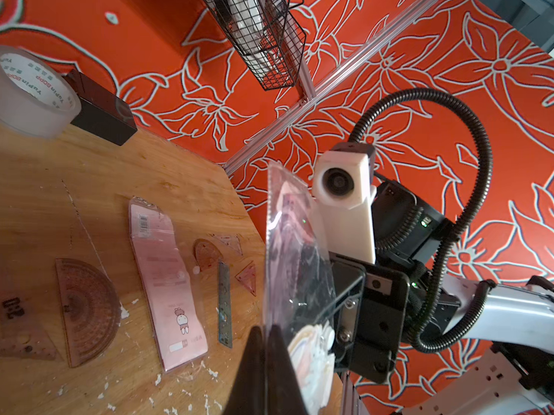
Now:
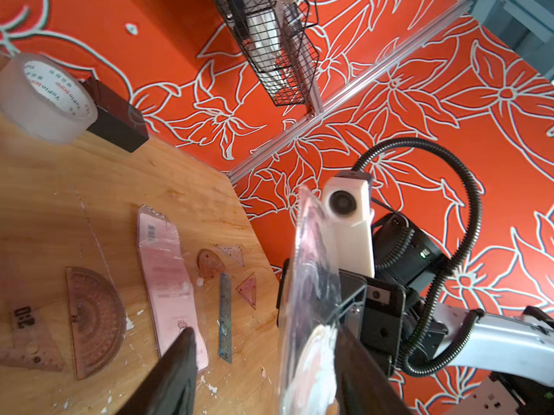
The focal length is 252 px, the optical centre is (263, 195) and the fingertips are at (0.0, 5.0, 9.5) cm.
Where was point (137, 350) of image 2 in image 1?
[133, 337]
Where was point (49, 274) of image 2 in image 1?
[37, 266]
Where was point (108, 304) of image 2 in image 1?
[101, 294]
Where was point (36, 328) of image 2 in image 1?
[25, 318]
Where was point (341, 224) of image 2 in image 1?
[336, 207]
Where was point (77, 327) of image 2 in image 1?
[69, 317]
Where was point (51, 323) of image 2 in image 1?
[42, 313]
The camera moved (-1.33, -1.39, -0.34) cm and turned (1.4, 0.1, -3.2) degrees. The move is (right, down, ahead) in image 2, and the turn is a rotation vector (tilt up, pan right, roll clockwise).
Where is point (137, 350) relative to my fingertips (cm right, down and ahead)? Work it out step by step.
Match in image 1: (133, 337)
Lens distortion: small
Without the rotation = (133, 337) rotated by (-1.4, -0.1, 3.2) degrees = (123, 338)
Shift in x = 123 - 137 = -14 px
Pixels from centre = 123 - 263 = -140 px
Depth = (focal length × move right - pixels from centre × move ahead) / shift = (252 × (-1.33) - (-140) × (-0.34)) / (-14) = (-335.16 - 47.6) / (-14) = -382.76 / (-14) = 27.3 cm
Right of the camera ≈ -13.7 cm
Down from the camera ≈ 15.7 cm
From the fingertips = (right, down, depth) - fingertips = (-13.7, 15.7, 27.3) - (0.0, 5.0, 9.5) = (-13.7, 10.7, 17.8) cm
Between the fingers? no
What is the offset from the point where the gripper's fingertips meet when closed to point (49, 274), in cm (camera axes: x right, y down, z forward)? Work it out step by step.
Match in image 1: (37, 266)
Lens distortion: small
Without the rotation = (37, 266) rotated by (-1.4, -0.1, 3.2) degrees = (31, 260)
Shift in x = 31 - 49 = -18 px
Pixels from centre = 31 - 263 = -232 px
Depth = (focal length × move right - pixels from centre × move ahead) / shift = (252 × (-1.33) - (-232) × (-0.34)) / (-18) = (-335.16 - 78.88) / (-18) = -414.04 / (-18) = 23.0 cm
Right of the camera ≈ -19.7 cm
Down from the camera ≈ 6.8 cm
From the fingertips = (right, down, depth) - fingertips = (-19.7, 6.8, 23.0) - (0.0, 5.0, 9.5) = (-19.7, 1.8, 13.5) cm
Between the fingers? no
